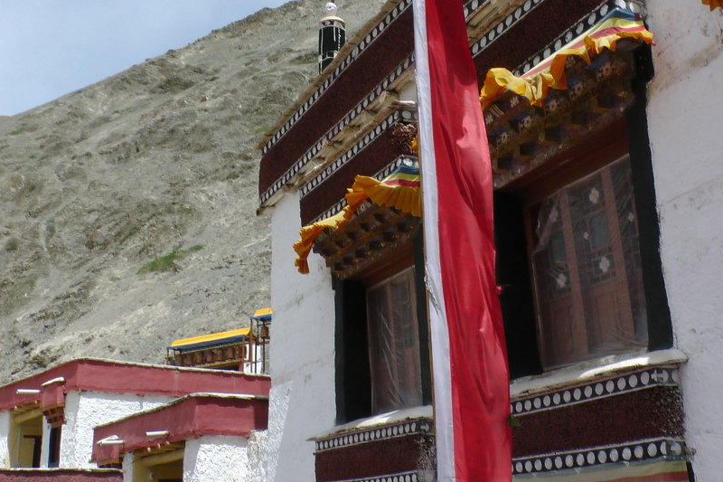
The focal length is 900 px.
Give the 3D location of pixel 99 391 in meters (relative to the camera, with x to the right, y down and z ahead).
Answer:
(-4.32, 2.48, 15.32)

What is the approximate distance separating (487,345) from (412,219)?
330 centimetres

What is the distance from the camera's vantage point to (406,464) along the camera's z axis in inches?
260

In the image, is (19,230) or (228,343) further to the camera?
(19,230)

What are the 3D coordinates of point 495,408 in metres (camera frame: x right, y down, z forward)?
(0.55, 0.69, 3.68)

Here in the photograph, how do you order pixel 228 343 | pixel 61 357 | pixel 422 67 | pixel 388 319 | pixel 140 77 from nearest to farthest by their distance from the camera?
pixel 422 67 < pixel 388 319 < pixel 228 343 < pixel 61 357 < pixel 140 77

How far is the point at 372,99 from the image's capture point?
26.8 ft

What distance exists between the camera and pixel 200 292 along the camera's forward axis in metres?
34.0

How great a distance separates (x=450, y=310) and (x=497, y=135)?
7.54 ft

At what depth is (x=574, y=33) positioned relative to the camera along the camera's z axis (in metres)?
5.19

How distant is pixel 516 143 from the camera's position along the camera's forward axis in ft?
18.4

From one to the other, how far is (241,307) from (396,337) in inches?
977

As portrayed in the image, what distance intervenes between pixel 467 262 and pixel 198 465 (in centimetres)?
745

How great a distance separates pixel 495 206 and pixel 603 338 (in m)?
1.23

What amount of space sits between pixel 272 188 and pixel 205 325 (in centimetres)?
2186

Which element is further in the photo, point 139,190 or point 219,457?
point 139,190

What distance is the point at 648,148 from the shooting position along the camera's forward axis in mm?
4833

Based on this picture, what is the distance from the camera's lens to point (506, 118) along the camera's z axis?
5.45m

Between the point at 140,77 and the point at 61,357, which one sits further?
the point at 140,77

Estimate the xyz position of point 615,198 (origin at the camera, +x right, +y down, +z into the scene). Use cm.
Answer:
(152, -25, 529)

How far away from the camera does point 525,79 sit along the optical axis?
16.7 feet

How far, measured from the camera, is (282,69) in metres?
53.6

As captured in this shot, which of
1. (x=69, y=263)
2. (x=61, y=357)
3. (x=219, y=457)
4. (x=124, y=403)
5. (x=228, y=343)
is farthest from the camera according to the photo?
(x=69, y=263)
